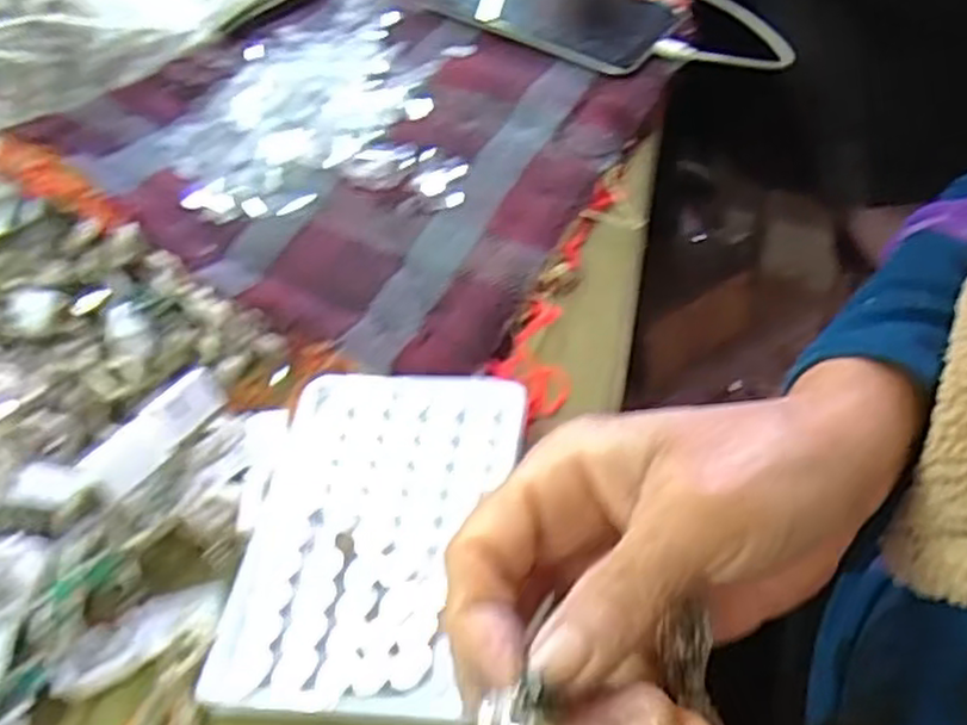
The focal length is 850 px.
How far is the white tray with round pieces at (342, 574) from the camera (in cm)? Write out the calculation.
Edges: (395, 377), (328, 717)
Physical size ≈ 13.3 cm
Size in pixels = √((395 − 328)² + (717 − 377)²) = 347 px
Distance from the camera = focal length × physical size ÷ size in pixels = 850 × 13.3 ÷ 347 = 32.6 cm
